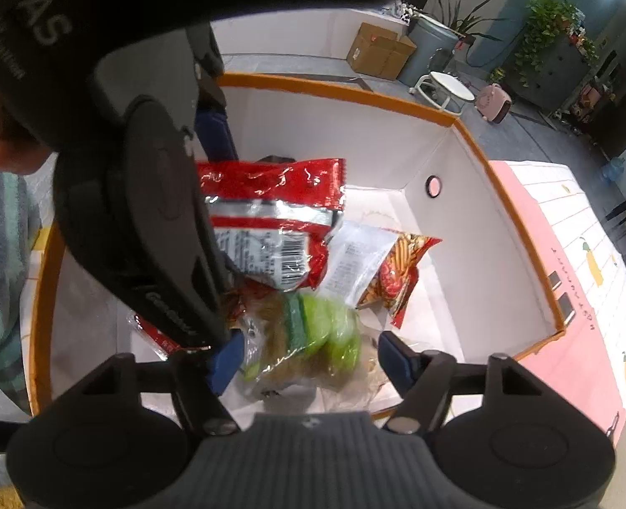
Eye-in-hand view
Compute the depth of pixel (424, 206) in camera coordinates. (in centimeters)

29.7 cm

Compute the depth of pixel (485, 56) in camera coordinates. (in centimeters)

197.0 cm

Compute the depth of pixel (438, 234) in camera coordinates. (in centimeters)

28.2 cm

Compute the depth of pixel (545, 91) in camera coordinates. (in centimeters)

215.8 cm

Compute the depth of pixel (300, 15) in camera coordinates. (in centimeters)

106.3 cm

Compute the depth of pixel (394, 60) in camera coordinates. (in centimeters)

128.3 cm

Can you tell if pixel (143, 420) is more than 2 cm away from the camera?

yes

